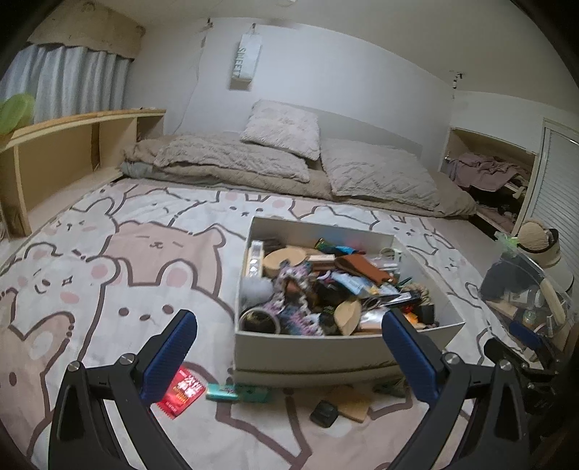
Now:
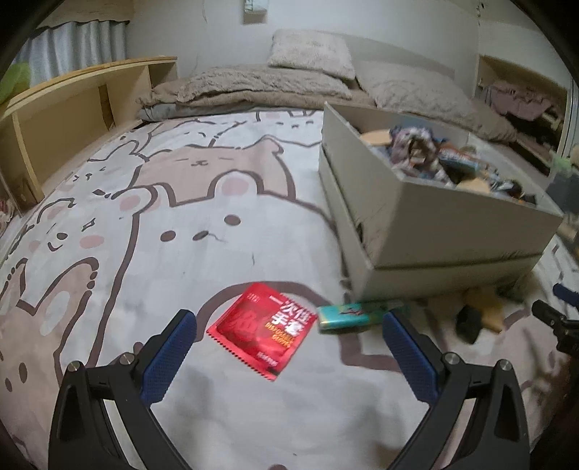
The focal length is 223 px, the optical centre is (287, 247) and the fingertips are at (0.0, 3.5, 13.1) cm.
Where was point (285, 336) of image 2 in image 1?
[183, 396]
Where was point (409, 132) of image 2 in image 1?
[286, 272]
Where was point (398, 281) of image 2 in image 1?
[260, 379]
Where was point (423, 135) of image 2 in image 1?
[296, 275]
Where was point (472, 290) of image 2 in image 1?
[342, 387]
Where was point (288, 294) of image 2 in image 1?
[192, 371]
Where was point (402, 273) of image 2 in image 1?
[258, 374]
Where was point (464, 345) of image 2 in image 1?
[317, 427]
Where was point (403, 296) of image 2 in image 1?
[270, 386]
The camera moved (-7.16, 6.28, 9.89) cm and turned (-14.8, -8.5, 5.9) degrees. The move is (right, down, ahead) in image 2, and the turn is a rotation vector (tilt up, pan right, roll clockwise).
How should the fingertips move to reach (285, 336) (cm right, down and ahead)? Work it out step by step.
Same point in image 1: (183, 396)
Lens distortion: too large to triangulate
Estimated depth ≈ 15.6 cm
Right of the camera ≈ -0.1 cm
Down from the camera ≈ 6.6 cm
Offset = (right, down, depth) - fingertips = (-0.1, 6.6, 15.6) - (0.0, 3.5, 13.1) = (-0.1, 3.1, 2.5) cm
Is that point where the fingertips would close? no
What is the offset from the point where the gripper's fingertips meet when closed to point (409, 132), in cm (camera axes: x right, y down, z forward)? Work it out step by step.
Same point in image 1: (286, 272)
Lens distortion: too large to triangulate
Estimated depth ≈ 15.7 cm
Right of the camera ≈ 10.9 cm
Down from the camera ≈ -10.3 cm
Offset = (right, down, depth) - fingertips = (10.9, -10.3, 15.7) - (0.0, 3.5, 13.1) = (10.9, -13.8, 2.6) cm
Is that point where the fingertips would close? no
